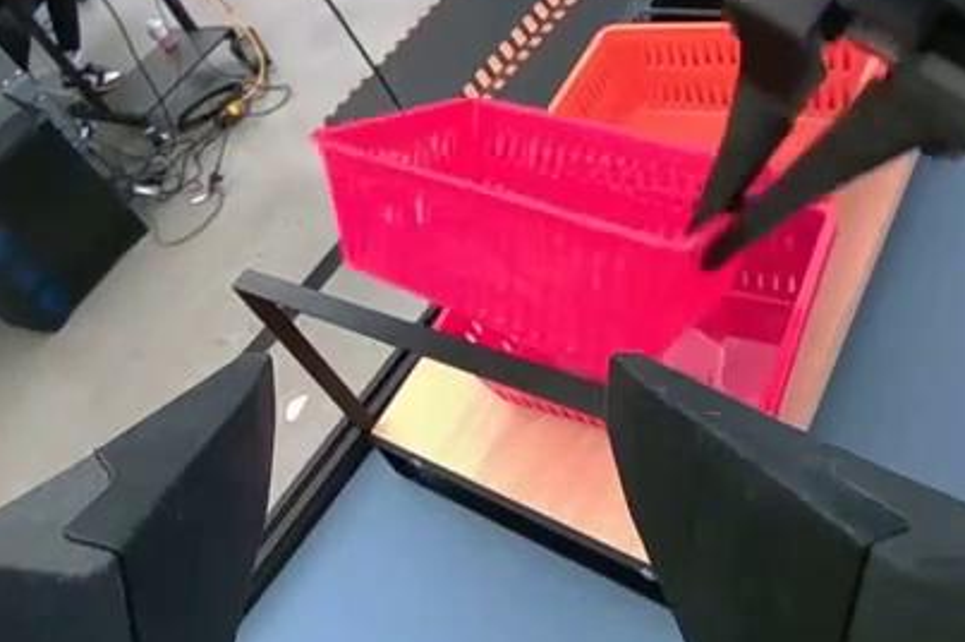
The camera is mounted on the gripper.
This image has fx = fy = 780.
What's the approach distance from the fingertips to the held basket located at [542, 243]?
around 15.6 centimetres
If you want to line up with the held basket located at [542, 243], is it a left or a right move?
right
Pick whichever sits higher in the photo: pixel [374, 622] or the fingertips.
the fingertips
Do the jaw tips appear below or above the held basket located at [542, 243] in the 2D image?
below
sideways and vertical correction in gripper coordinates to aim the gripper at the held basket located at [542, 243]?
right: 4.4 centimetres, then down: 3.4 centimetres
